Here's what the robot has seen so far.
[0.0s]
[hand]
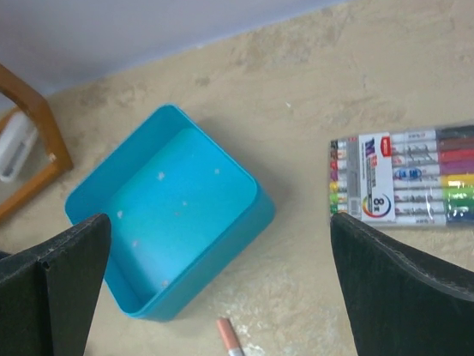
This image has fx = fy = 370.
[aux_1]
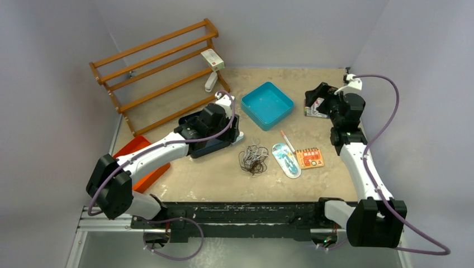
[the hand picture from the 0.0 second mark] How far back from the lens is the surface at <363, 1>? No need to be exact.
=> approx. 48 centimetres
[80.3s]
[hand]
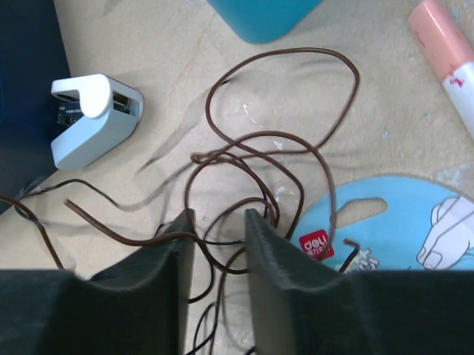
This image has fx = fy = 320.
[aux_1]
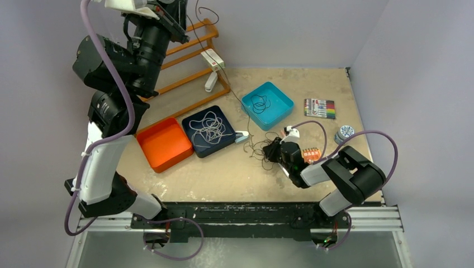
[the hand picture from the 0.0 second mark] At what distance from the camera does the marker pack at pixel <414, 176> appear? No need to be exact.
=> approx. 36 centimetres
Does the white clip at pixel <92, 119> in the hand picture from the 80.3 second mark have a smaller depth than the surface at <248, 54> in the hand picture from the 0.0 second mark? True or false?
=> true
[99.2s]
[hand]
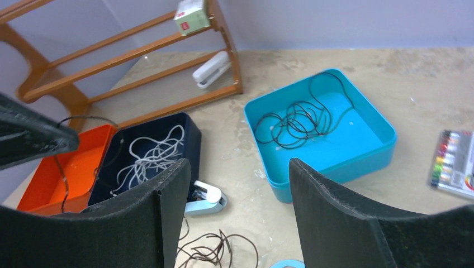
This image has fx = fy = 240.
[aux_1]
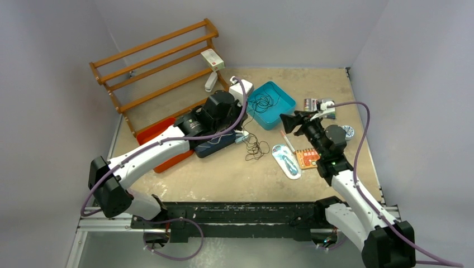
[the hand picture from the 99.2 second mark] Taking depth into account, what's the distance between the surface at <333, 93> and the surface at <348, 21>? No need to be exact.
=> approx. 17 centimetres
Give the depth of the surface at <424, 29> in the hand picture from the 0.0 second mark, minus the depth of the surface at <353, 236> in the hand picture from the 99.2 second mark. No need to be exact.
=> 37 centimetres
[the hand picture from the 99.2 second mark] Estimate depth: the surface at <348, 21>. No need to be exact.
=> approx. 50 centimetres
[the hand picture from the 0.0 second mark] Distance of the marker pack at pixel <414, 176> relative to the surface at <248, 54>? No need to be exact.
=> approx. 28 centimetres
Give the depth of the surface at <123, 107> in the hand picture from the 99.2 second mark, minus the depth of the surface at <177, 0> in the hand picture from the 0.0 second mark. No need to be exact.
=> 19 centimetres
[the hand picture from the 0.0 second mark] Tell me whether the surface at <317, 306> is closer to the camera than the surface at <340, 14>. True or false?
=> true
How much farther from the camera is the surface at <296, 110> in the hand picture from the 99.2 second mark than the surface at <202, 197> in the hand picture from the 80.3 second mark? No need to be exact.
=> 30 centimetres
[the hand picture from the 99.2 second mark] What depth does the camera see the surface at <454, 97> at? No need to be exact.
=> approx. 38 centimetres
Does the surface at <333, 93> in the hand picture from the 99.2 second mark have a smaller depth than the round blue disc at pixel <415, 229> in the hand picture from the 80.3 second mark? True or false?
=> false
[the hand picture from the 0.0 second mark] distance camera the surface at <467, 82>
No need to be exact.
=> approx. 39 centimetres
